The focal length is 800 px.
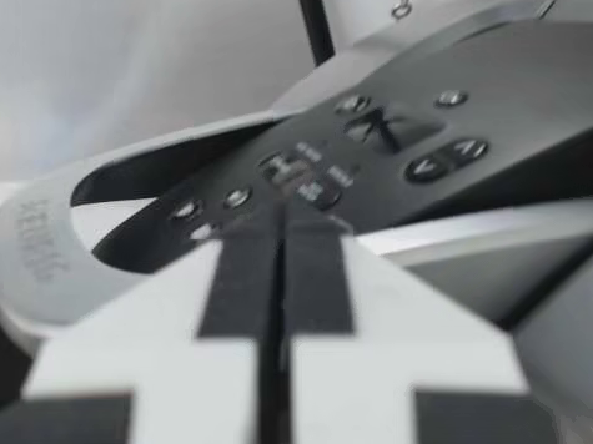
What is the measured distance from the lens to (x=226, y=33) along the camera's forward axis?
80.5cm

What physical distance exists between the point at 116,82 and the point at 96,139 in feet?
0.24

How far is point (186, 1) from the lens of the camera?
0.79 metres

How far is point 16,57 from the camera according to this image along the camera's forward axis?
84.0cm

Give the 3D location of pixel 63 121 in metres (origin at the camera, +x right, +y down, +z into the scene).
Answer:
(-0.259, -0.112, 0.876)

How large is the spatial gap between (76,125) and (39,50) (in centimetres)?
9.0

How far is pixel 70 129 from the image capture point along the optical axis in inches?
34.69

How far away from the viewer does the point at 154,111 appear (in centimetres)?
85.7

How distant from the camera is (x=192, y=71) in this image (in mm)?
830

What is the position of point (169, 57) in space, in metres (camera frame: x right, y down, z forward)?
(-0.132, -0.171, 0.824)

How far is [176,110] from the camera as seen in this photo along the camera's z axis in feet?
2.80

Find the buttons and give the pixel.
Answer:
[425,170]

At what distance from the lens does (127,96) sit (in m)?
0.85

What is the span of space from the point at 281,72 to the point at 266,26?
5.1 centimetres
